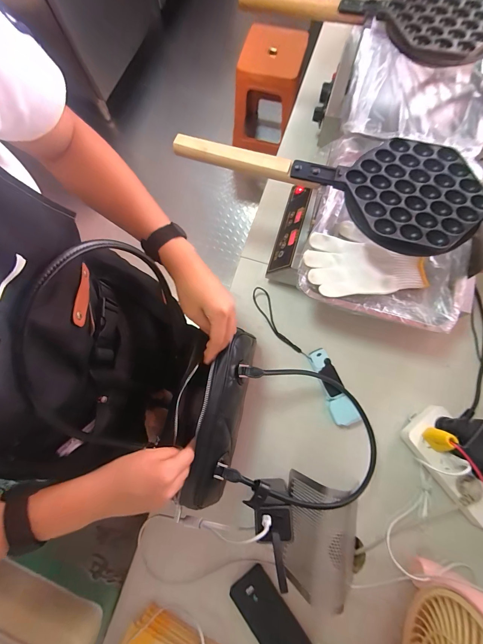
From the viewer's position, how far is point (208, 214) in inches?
61.82

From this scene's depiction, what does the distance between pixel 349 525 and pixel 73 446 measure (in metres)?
0.476

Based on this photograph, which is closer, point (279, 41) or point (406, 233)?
point (406, 233)

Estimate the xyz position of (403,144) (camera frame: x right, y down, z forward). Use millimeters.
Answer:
(244, -268, 425)

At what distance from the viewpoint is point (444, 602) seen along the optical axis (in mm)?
391

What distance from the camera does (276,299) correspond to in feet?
1.989

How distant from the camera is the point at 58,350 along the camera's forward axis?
11.03 inches

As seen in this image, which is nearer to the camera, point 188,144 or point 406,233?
point 406,233

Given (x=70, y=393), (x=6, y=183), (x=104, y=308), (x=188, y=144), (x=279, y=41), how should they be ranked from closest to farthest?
1. (x=6, y=183)
2. (x=70, y=393)
3. (x=104, y=308)
4. (x=188, y=144)
5. (x=279, y=41)

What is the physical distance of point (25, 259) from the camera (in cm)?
21.3

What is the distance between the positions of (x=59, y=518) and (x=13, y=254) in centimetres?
27.6

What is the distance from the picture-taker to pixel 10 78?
8.45 inches

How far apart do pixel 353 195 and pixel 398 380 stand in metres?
0.371

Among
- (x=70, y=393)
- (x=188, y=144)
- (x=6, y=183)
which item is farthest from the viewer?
(x=188, y=144)

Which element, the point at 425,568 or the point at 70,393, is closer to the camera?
the point at 70,393

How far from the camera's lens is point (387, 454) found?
1.729ft

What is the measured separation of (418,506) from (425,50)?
0.765 m

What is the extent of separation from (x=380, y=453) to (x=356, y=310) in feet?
0.925

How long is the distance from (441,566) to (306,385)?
347mm

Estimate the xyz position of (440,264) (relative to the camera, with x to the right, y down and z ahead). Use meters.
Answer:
(0.336, -0.097, 0.474)

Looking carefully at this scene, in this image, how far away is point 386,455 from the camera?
52.7 cm

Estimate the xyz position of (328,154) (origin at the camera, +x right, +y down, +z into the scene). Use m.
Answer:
(0.168, -0.322, 0.542)

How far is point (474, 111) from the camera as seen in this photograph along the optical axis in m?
0.531
